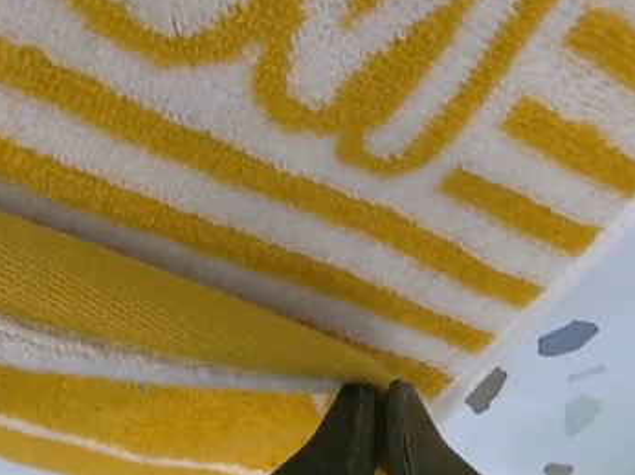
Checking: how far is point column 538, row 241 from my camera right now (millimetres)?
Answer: 144 millimetres
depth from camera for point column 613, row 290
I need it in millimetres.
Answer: 166 millimetres
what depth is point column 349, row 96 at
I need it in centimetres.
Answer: 11.4 centimetres
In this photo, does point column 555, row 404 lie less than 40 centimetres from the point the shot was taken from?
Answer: Yep
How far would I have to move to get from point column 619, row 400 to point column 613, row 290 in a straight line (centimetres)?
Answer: 4.9 centimetres
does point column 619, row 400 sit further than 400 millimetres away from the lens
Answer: Nope
